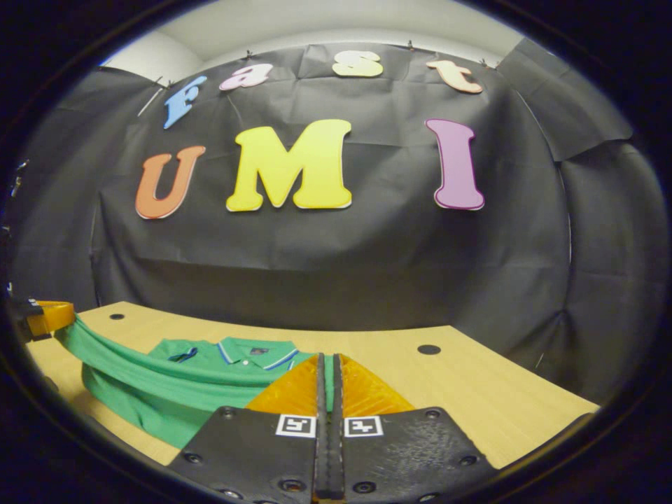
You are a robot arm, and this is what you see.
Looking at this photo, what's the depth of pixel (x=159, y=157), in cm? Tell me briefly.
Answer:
From the viewpoint of this photo, pixel (x=159, y=157) is 57.1 cm away.
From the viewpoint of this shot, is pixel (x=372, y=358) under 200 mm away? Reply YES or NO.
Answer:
NO
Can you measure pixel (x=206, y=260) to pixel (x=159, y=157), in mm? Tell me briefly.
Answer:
The vector from pixel (x=206, y=260) to pixel (x=159, y=157) has a length of 533 mm.
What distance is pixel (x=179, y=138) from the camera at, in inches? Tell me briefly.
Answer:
The estimated depth of pixel (x=179, y=138) from the camera is 22.8 in.
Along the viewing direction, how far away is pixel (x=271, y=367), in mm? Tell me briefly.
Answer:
Pixel (x=271, y=367) sits 350 mm from the camera.
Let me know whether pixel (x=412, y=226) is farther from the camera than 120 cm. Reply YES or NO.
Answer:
NO
